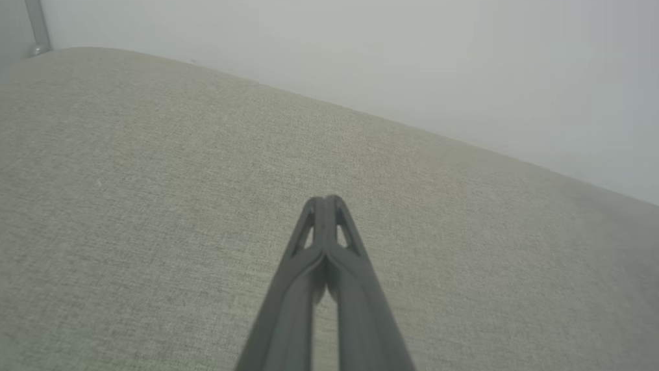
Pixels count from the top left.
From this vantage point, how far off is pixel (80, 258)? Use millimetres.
189 millimetres.

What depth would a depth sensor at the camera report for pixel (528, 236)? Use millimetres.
310 millimetres.

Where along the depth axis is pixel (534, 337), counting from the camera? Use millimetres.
226 millimetres.

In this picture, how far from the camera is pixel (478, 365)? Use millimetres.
201 millimetres.

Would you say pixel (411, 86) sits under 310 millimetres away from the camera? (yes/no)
No.

